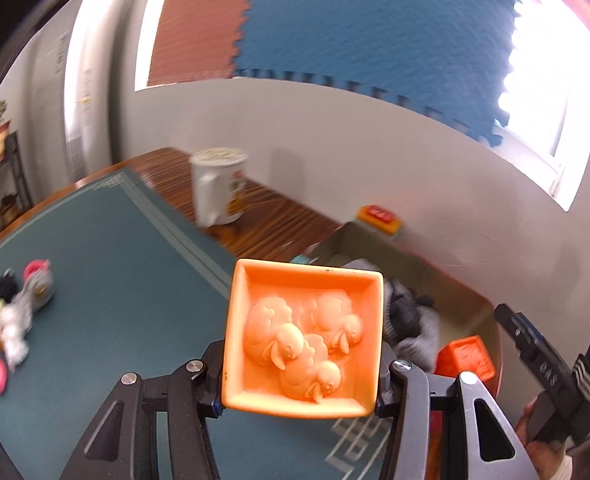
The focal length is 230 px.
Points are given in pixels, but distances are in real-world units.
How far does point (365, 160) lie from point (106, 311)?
404 mm

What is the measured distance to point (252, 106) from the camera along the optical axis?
1.347 feet

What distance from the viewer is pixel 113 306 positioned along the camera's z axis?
0.199 m

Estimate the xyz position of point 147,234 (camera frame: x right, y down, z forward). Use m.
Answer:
(-0.224, -0.013, 0.303)

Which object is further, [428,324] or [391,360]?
[428,324]

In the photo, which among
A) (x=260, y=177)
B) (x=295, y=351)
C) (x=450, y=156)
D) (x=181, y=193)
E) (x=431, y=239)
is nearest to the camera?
(x=295, y=351)

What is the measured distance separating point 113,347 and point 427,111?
1.614 ft

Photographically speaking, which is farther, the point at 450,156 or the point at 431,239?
the point at 431,239

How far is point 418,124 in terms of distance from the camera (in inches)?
10.12

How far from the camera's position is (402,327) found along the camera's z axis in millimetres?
180

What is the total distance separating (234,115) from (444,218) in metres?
0.451

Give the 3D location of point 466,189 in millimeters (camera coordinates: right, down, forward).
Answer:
(232, -74, 250)

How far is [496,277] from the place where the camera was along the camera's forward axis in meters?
0.253

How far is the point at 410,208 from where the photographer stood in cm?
31.5

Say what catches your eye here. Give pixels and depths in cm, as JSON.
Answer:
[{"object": "white cartoon mug", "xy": [218, 186], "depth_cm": 30.3}, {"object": "box", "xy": [371, 240], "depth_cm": 29.6}, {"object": "green mat", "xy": [106, 277], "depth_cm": 22.6}, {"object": "light orange soft block", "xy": [303, 338], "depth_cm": 7.3}]

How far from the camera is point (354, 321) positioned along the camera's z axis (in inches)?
3.02

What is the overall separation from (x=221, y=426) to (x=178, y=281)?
17.0 centimetres

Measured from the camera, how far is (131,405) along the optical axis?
0.147 ft
